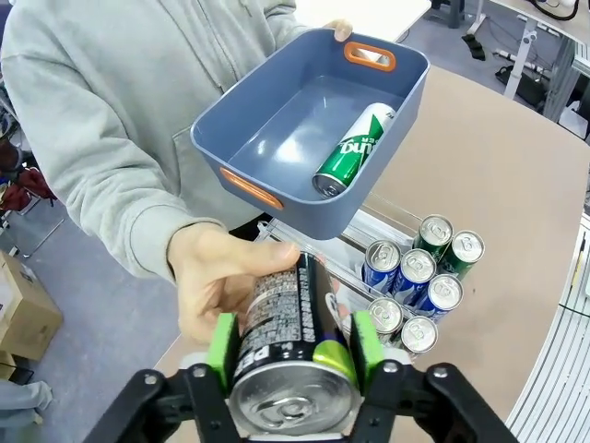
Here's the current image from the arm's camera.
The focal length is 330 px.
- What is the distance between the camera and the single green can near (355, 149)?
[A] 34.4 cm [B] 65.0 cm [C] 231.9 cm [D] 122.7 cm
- [A]
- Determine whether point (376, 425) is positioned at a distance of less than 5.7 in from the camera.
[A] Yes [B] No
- [A]
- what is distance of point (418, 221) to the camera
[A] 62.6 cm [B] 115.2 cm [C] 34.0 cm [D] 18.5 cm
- [A]
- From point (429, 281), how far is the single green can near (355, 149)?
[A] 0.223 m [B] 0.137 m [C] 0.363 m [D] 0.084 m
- [A]
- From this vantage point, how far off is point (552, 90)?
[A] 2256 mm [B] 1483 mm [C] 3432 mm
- [B]
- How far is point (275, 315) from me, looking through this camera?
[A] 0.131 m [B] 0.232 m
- [A]
